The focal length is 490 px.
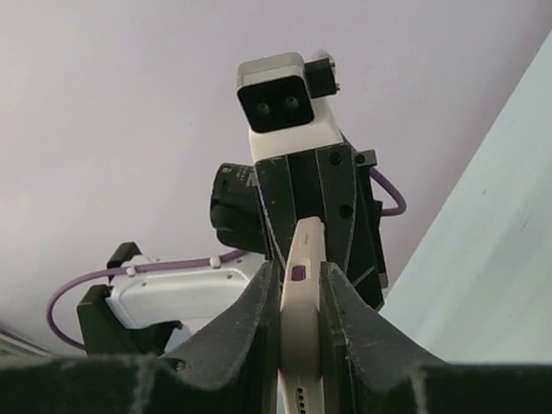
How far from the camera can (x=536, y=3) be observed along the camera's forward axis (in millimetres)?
800

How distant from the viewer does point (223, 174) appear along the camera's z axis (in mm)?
395

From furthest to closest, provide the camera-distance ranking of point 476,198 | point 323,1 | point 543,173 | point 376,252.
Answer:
point 323,1
point 476,198
point 543,173
point 376,252

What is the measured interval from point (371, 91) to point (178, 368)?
81.8 centimetres

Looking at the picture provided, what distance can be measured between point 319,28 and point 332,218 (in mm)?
622

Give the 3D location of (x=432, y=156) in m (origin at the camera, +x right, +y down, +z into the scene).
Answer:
(0.280, -0.090, 0.862)

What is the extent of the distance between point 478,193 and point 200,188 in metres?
0.463

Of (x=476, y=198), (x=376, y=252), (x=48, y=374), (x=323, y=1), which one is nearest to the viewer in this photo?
(x=48, y=374)

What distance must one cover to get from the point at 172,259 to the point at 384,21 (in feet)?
1.827

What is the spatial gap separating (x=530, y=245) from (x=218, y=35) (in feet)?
1.880

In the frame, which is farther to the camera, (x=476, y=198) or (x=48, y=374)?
(x=476, y=198)

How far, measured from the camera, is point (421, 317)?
72.5 centimetres

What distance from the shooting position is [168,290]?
46.6 cm

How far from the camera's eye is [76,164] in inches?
33.87

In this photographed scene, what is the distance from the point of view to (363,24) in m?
0.811

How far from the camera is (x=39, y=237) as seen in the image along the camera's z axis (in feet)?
2.924

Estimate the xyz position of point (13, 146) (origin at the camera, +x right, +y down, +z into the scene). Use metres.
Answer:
(-0.443, -0.101, 0.851)

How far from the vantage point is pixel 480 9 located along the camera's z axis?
80.4 centimetres

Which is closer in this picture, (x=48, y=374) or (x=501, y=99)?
(x=48, y=374)

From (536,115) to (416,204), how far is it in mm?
264

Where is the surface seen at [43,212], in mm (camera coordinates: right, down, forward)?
(-407, 9, 880)

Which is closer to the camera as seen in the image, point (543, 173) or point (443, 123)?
point (543, 173)

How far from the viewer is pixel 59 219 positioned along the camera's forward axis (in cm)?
88.4
